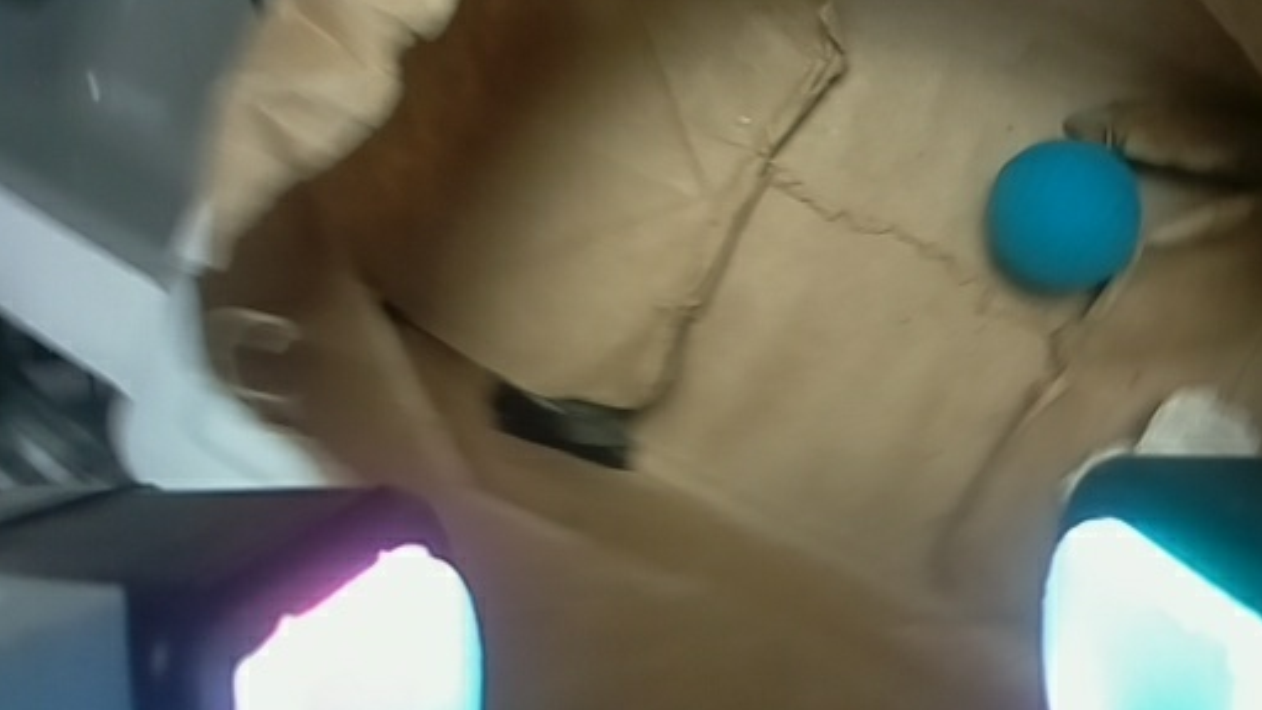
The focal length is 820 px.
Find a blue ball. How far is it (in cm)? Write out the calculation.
Location: (1066, 198)
Edges: (987, 215), (1139, 215)
Apparent size = 1139 - 987 = 152 px
Actual size ≈ 3.8 cm
Distance from the camera = focal length × actual size / apparent size = 820 × 3.8 / 152 = 20.5 cm
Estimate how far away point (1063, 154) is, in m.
0.208
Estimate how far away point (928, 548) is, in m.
0.244
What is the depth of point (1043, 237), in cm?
20.7
